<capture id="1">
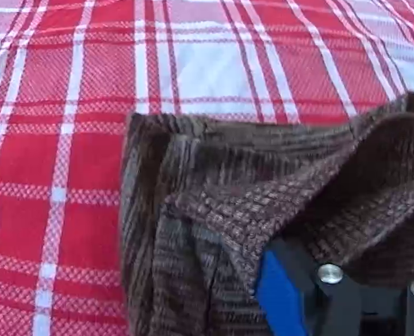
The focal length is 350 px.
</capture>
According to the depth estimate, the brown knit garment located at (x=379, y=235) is 0.141 metres from the camera.
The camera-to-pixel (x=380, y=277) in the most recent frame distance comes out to 0.141 metres.
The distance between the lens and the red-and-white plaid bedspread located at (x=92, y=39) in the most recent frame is 0.215 metres.
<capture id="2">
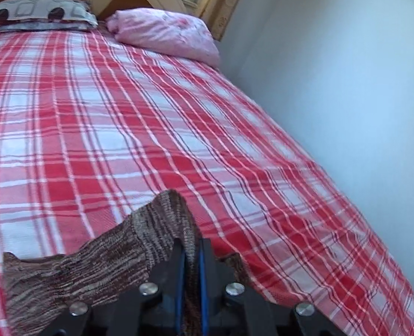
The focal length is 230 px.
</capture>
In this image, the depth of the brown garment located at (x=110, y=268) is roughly 0.127 metres.
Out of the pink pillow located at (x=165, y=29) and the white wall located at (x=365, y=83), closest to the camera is the pink pillow.
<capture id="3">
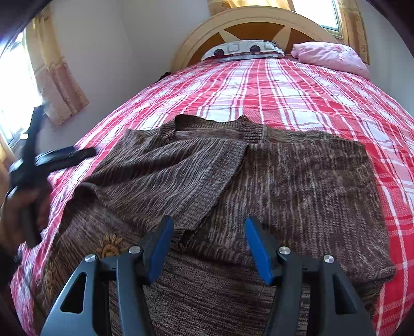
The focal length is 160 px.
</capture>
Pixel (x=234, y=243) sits 0.116 metres from the camera.
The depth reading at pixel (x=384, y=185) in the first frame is 0.160 metres.
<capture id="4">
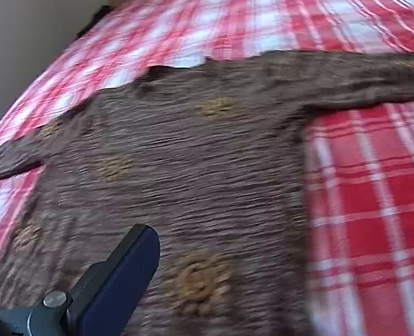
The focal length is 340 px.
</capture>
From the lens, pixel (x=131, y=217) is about 0.352 metres away.
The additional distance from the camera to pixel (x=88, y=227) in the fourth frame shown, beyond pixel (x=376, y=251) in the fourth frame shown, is 0.156 metres.
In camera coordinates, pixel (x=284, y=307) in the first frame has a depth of 0.085 metres.
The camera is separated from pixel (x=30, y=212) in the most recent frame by 0.438 metres.
